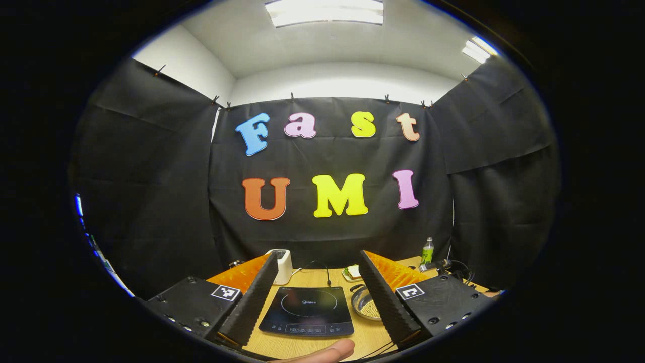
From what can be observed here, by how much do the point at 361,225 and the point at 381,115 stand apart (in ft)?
3.092

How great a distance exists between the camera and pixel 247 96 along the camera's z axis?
5.367 feet

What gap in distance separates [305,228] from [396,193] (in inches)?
24.93

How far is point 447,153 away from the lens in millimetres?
941

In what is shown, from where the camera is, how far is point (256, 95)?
5.336ft

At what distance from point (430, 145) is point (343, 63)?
1.826m

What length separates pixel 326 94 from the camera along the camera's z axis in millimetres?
1199

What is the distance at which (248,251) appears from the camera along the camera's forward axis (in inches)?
33.96

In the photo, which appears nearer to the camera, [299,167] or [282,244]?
[282,244]

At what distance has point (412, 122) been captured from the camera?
108.0cm

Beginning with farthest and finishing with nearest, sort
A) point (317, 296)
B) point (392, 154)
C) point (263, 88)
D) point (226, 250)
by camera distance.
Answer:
point (263, 88), point (392, 154), point (226, 250), point (317, 296)

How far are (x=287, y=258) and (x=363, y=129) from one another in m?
1.052

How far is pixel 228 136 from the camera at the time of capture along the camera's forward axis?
1.016 metres

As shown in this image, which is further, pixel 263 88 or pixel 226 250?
pixel 263 88

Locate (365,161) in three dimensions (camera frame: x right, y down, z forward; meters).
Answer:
(0.296, -0.177, 1.038)

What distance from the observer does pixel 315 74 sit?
5.329 ft

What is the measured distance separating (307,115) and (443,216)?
1.291 meters

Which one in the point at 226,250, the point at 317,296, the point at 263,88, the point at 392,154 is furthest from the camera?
the point at 263,88

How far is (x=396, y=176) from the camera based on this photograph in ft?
3.230

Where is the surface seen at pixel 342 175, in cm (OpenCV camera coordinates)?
(13.7, -6.6, 101.6)

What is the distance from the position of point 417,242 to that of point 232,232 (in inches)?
47.64

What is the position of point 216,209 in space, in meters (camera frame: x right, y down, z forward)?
(-0.677, 0.189, 0.875)
